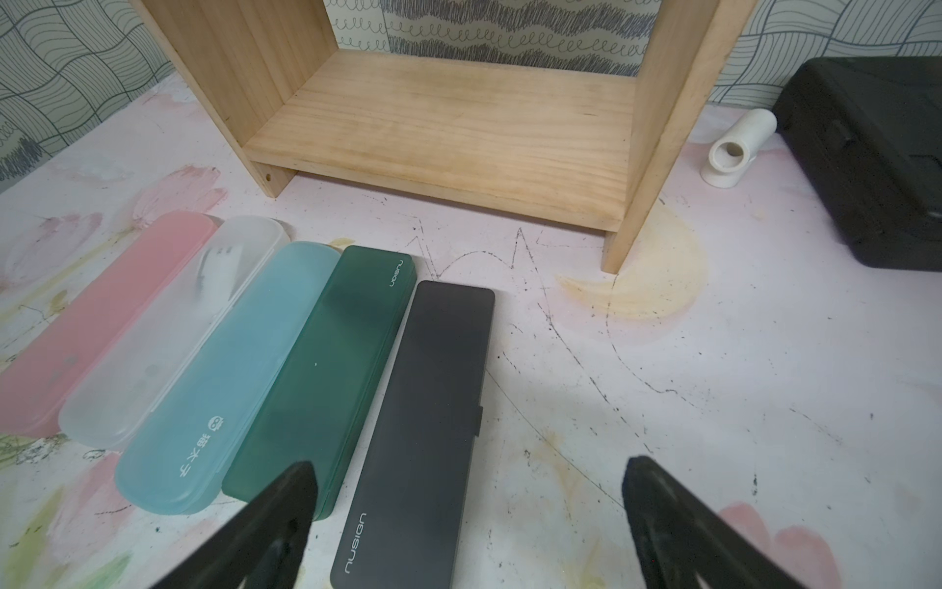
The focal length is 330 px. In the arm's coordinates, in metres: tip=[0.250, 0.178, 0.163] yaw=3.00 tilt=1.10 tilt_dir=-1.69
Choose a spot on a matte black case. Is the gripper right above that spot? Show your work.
Matte black case: pixel (429, 398)
Going straight down, the gripper lands at: (479, 515)
Offset right in the image: about -0.034 m
Offset up in the image: about 0.064 m
Image right, in the arm's axes = (cos(yaw), sin(yaw)) = (cos(3.00), sin(3.00)) = (-0.990, 0.141)
Image up, in the arm's axes = (-sin(yaw), cos(yaw)) = (-0.141, -0.990)
Move = offset right * image right + offset up * image up = -0.034 * (-0.990, 0.141) + 0.064 * (-0.141, -0.990) = (0.025, -0.068) m
Goal = tip + move = (0.250, 0.178) + (0.025, -0.068) = (0.275, 0.110) m
Distance to move = sqrt(0.025^2 + (-0.068)^2) = 0.072 m
Lined up (within 0.02 m)? 0.072 >= 0.02, so no
